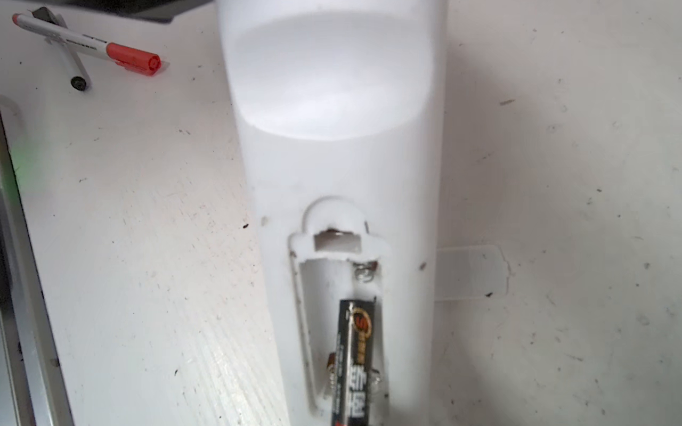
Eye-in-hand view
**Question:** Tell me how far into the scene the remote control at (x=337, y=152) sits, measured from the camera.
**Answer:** 8.1 centimeters

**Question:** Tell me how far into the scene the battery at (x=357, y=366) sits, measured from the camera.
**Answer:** 9.0 centimeters

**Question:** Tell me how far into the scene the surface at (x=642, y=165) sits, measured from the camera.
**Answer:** 18.0 centimeters

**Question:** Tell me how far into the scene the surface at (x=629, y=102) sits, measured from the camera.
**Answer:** 19.7 centimeters

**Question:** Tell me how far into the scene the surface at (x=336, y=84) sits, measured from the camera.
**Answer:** 7.8 centimeters

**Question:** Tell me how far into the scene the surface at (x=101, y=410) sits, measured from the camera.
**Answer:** 17.8 centimeters

